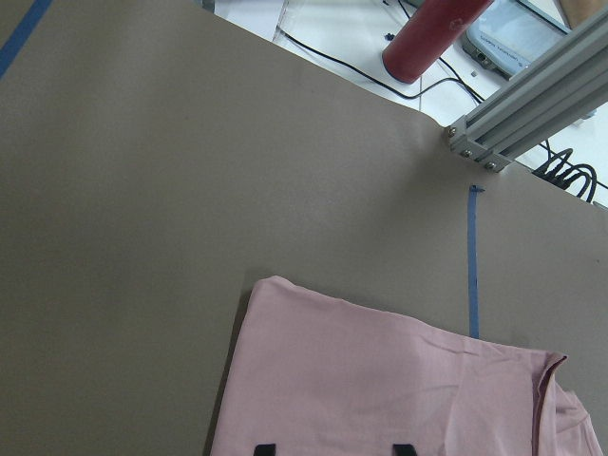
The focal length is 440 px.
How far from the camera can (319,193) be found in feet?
1.181

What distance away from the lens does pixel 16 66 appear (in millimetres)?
292

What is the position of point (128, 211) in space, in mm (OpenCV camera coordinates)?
(-114, -13, 287)

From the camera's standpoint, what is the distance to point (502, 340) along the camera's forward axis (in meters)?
0.384

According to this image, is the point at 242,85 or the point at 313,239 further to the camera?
the point at 242,85

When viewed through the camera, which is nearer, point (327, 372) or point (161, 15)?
point (327, 372)

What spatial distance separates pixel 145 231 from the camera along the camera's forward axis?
0.287 m

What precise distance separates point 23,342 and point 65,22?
0.228m

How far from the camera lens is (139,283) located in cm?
27.3

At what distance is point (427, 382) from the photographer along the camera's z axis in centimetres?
33.5

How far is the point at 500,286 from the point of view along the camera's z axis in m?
0.408

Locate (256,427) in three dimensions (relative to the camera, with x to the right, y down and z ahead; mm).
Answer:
(-29, 120, 269)

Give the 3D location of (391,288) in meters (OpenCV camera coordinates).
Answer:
(0.070, 0.046, 0.355)

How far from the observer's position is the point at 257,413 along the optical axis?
273mm

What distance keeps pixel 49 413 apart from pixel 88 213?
116 millimetres

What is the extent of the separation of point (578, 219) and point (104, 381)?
0.506 m

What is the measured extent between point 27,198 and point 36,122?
0.054 m

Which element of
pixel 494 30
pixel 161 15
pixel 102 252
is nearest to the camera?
pixel 102 252

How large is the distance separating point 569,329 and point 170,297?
1.235 ft

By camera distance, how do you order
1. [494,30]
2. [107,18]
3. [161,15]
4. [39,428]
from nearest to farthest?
[39,428]
[107,18]
[161,15]
[494,30]

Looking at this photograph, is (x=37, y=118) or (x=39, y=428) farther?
(x=37, y=118)

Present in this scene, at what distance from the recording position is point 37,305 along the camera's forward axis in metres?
0.246

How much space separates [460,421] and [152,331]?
0.236 meters
